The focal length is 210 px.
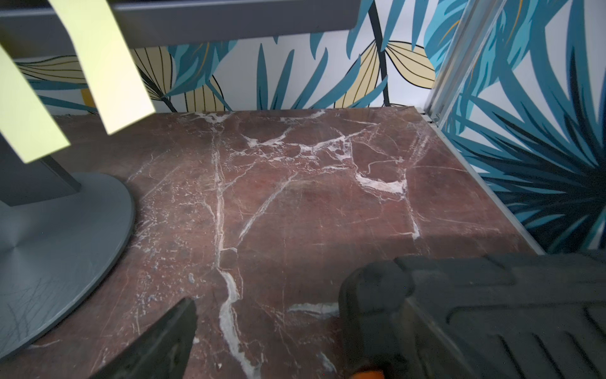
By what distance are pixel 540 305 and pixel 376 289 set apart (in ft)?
0.276

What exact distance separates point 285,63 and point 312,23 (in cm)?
29.3

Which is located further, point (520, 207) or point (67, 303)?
point (520, 207)

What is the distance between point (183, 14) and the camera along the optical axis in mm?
101

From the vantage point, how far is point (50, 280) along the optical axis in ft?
0.602

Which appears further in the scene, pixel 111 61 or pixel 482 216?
pixel 482 216

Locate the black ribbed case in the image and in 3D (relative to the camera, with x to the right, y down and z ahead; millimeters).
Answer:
(491,312), at (100, 61, 110)

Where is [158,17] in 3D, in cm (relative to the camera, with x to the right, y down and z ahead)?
(-6.5, -7.4, 10.0)

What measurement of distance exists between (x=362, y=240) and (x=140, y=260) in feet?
0.735

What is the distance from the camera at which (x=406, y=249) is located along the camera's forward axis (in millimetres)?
218

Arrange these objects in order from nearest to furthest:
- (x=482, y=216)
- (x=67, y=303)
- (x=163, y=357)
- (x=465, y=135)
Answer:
(x=163, y=357)
(x=67, y=303)
(x=482, y=216)
(x=465, y=135)

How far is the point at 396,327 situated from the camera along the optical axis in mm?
104

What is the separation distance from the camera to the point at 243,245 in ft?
0.725

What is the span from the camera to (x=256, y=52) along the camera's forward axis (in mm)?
370

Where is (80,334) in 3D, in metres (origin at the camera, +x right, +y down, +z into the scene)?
(-0.173, 0.111, 0.169)

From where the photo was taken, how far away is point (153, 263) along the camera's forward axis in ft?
0.681

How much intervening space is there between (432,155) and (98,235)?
0.421 m

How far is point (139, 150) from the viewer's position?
32.4 cm
